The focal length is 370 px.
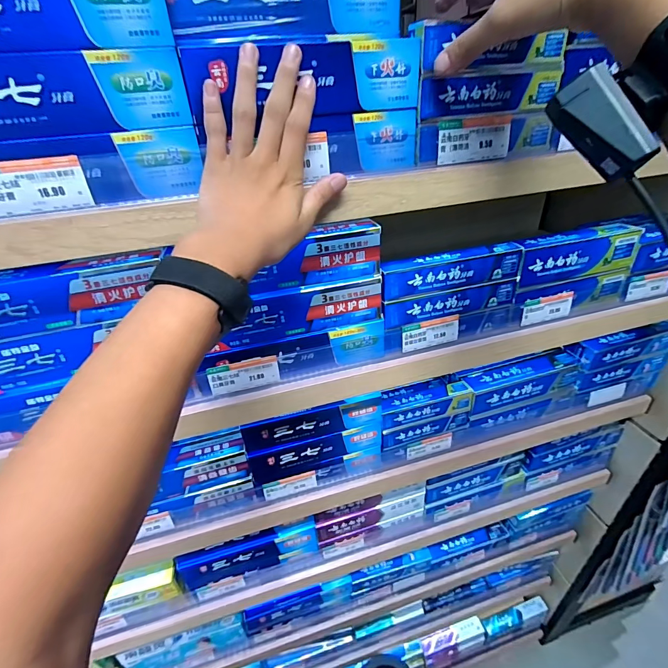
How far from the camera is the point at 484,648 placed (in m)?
1.19

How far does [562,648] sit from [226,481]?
1.71 m

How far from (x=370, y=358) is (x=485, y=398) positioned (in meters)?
0.25

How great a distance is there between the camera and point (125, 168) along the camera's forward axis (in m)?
0.30

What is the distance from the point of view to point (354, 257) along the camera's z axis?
1.329ft

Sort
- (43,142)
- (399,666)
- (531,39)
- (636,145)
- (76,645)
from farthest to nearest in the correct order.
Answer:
1. (399,666)
2. (531,39)
3. (43,142)
4. (636,145)
5. (76,645)

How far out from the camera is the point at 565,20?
0.829ft

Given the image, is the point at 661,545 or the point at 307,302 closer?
the point at 307,302

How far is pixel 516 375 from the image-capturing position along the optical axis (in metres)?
0.62

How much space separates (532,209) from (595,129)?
2.381 ft

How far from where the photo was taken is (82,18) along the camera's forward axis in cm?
25.3

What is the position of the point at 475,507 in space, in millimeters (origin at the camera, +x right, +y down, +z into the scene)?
(299, 366, 774)

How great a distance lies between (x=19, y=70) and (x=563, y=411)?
0.84 m

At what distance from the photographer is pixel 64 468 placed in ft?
0.54

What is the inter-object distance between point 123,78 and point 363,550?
80.5cm

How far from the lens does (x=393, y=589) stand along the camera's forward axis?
88.5 centimetres

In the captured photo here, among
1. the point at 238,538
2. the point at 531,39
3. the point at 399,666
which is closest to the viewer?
the point at 531,39

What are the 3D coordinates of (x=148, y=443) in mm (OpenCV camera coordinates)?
(-96, 56, 189)

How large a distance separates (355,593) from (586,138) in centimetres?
94.7

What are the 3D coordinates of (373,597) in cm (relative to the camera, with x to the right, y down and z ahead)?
(9.4, 62.5, 86.8)

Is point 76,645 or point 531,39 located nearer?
point 76,645

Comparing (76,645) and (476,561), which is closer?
(76,645)

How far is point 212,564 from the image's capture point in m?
0.62
